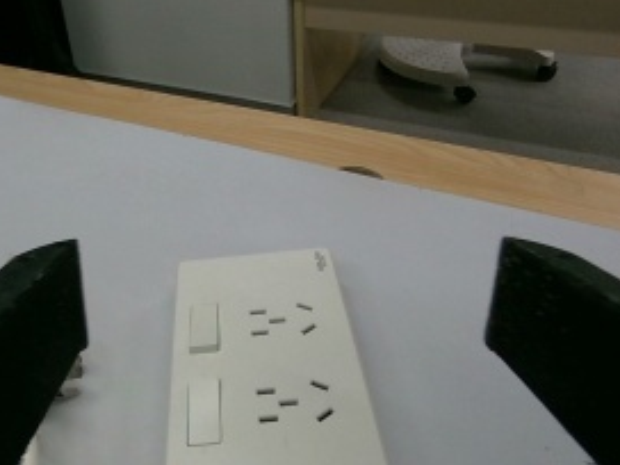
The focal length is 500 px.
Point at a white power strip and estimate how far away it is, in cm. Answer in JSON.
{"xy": [274, 443], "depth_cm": 19.5}
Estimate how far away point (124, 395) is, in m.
0.244
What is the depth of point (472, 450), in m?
0.209
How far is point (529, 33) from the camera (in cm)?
120.9
